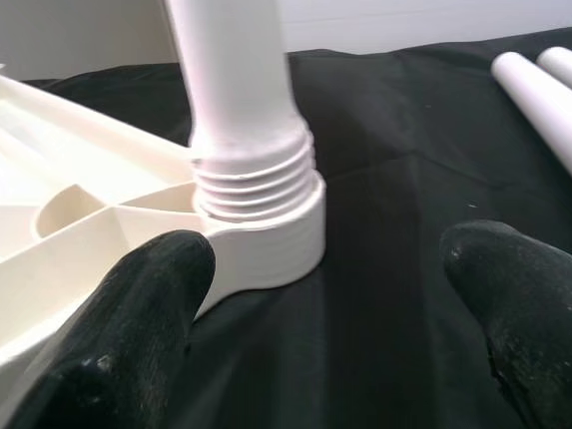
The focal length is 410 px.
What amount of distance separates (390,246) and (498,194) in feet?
0.258

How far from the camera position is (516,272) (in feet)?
0.240

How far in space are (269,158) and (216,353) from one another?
0.075 meters

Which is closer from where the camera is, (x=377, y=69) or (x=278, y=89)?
(x=278, y=89)

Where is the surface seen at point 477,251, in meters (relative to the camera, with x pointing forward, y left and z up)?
(0.085, -0.041, -0.008)

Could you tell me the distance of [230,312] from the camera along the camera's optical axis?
170 millimetres

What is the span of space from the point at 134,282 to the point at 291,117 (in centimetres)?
9.8

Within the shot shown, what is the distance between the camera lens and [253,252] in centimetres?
16.3

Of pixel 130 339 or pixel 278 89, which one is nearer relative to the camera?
pixel 130 339

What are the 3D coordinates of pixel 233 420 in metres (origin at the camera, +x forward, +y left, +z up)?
(0.131, 0.017, -0.066)

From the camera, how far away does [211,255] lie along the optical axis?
4.00 inches

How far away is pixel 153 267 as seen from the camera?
77 mm

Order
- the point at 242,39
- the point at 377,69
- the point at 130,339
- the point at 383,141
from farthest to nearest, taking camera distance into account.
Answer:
1. the point at 377,69
2. the point at 383,141
3. the point at 242,39
4. the point at 130,339

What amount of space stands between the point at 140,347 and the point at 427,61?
1.463 ft

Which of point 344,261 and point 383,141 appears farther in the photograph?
point 383,141

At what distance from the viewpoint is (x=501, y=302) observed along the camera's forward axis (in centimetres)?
7.3

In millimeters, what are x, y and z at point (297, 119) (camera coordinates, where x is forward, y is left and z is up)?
(157, -5, 37)

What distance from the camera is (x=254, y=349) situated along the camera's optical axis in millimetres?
153

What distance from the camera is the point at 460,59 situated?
1.361ft

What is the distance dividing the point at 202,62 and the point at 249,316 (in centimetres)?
9.9

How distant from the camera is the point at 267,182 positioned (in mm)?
151

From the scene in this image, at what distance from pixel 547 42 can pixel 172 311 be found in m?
0.469

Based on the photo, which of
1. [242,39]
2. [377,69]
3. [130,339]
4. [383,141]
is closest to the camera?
[130,339]
